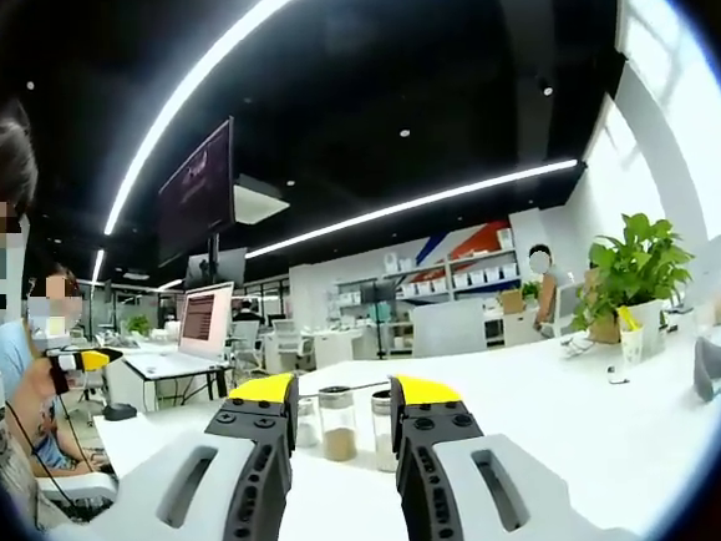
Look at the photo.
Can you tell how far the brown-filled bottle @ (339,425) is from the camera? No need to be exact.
14 inches
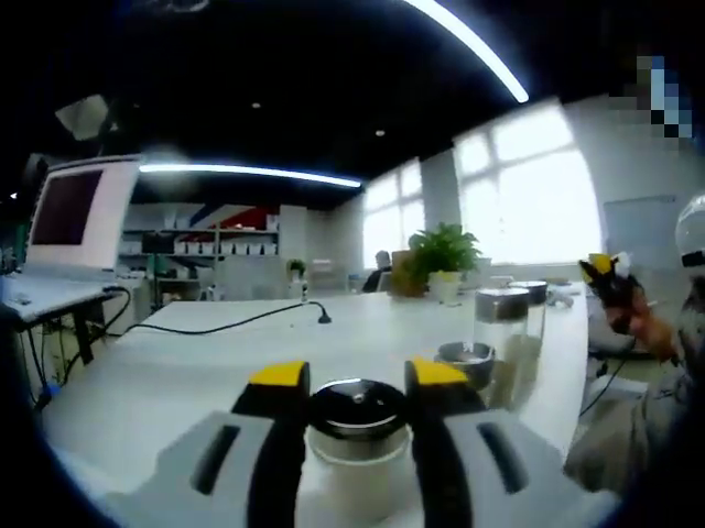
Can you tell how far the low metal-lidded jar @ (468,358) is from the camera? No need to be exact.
5 inches
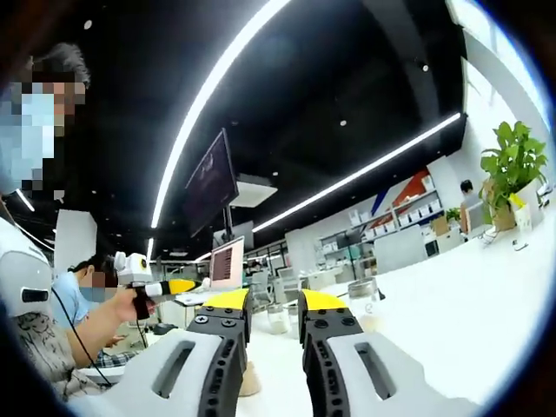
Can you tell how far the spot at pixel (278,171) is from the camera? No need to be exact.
140 inches
